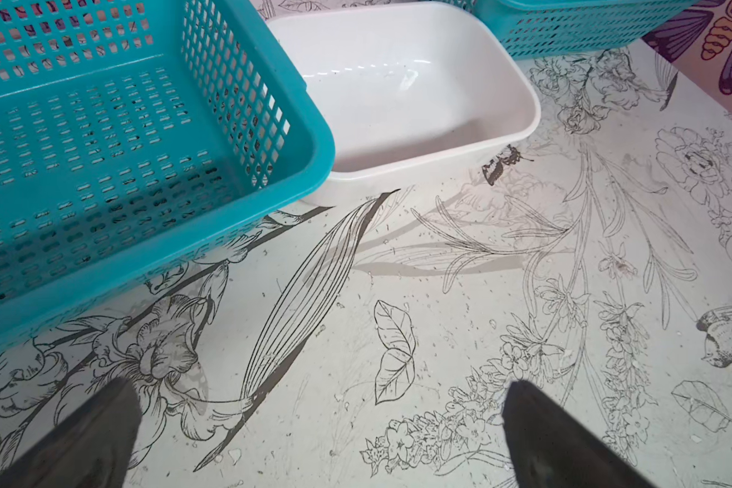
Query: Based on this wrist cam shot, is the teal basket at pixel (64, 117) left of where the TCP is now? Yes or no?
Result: Yes
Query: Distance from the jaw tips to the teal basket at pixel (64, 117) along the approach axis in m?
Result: 0.242
